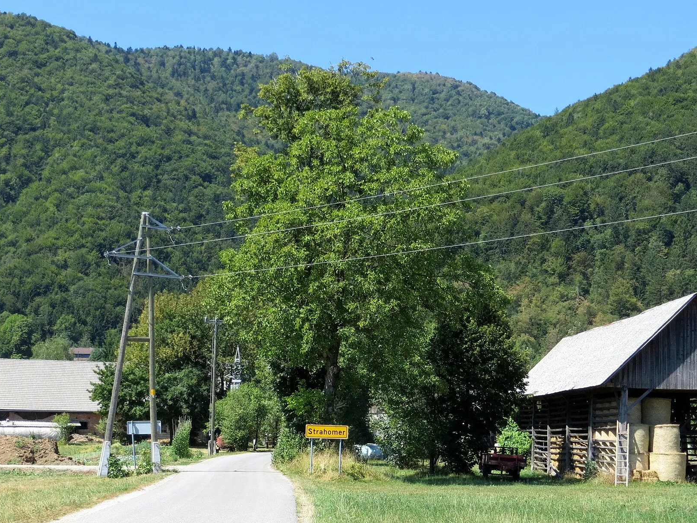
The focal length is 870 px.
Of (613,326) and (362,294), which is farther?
(613,326)

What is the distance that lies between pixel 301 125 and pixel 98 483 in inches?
651

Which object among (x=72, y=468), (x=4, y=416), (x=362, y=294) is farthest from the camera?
(x=4, y=416)

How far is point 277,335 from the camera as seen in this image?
3431cm

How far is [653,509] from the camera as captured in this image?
21499mm

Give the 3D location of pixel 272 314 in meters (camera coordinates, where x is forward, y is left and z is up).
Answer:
(33.56, 2.92, -2.04)

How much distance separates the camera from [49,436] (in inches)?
2756

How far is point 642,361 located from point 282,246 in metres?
14.6

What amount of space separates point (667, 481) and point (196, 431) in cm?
5158

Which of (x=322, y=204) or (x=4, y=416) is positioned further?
(x=4, y=416)

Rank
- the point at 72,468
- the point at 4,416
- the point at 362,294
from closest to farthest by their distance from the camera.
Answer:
the point at 362,294 → the point at 72,468 → the point at 4,416

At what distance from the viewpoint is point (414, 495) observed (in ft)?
84.5

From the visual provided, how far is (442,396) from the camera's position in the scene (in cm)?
3827

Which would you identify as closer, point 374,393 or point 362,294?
point 362,294

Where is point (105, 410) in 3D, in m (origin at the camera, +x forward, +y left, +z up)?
(72.34, 19.98, -12.23)

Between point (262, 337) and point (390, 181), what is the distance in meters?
8.06

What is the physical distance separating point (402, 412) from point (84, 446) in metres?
39.0

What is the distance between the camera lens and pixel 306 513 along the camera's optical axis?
782 inches

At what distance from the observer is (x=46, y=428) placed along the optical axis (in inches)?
2861

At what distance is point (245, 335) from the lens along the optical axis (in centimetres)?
3616

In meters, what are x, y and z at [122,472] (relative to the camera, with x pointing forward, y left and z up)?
(32.56, 8.36, -7.81)

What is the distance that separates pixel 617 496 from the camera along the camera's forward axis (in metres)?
26.5

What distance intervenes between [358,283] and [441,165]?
280 inches
